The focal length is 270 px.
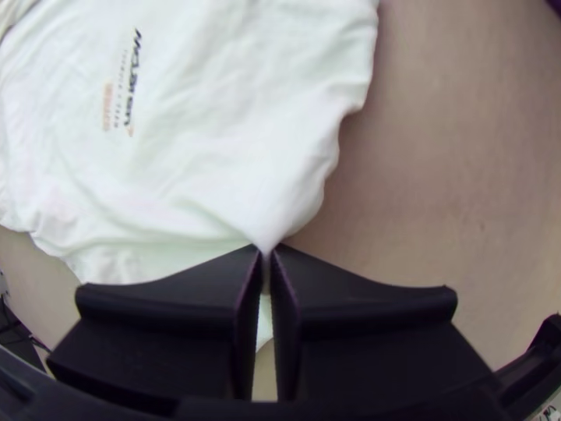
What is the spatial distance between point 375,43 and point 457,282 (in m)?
0.149

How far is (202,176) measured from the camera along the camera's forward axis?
14.0 cm

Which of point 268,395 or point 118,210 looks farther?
point 268,395

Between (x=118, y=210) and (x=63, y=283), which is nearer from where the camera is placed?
(x=118, y=210)

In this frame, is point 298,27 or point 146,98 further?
point 146,98

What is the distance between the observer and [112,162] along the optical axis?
6.39 inches

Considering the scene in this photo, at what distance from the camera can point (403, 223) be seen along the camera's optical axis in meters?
0.137

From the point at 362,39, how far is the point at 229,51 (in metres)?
0.074

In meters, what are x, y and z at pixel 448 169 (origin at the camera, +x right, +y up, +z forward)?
(0.093, 0.020, 0.126)

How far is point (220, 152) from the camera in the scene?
0.138m

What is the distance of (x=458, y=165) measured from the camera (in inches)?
4.90

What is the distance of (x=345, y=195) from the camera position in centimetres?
14.0

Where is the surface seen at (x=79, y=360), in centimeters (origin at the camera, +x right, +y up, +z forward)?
(-3.1, -2.5, 2.8)

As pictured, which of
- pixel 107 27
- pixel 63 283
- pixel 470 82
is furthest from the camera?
pixel 63 283

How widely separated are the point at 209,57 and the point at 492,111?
0.563 feet

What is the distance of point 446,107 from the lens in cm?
12.0

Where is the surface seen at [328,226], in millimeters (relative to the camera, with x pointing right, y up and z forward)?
(26, -9, 145)

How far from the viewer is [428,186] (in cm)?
13.0

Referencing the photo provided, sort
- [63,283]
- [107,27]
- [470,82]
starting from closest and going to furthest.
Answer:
[470,82] → [107,27] → [63,283]

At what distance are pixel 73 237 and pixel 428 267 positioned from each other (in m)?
0.251

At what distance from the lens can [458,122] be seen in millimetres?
120

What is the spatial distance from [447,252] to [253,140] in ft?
0.419

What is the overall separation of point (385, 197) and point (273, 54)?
97 mm
